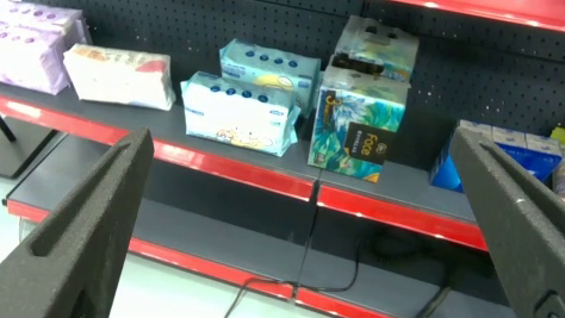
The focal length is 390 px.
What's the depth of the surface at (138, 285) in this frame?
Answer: Roughly 106.5 cm
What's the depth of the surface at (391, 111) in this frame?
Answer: Roughly 59.3 cm
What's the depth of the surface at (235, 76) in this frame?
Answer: Roughly 78.9 cm
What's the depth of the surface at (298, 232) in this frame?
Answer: Roughly 105.7 cm
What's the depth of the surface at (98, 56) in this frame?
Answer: Roughly 75.3 cm
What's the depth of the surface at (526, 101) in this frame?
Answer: Roughly 78.6 cm
